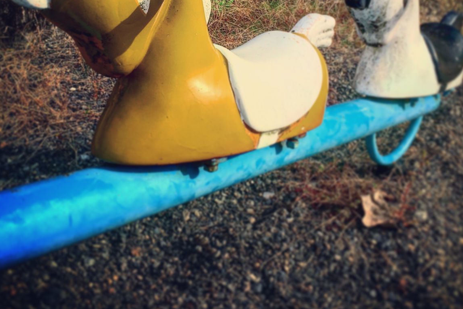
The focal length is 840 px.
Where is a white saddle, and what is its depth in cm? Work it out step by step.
Position in the image: (274, 79)
Opposite edges: (262, 131), (284, 31)
Size in the image = √((284 - 262)² + (131 - 31)²) = 102 px
Real size ≈ 15.3 cm
Distance = focal length · real size / size in the image = 840 · 15.3 / 102 = 126.0 cm
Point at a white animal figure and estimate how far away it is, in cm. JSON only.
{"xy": [396, 17], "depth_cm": 146.1}
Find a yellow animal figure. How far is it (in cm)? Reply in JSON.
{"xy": [151, 14], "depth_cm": 108.3}
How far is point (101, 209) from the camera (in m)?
1.16
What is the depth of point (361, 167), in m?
1.86
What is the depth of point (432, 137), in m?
1.99
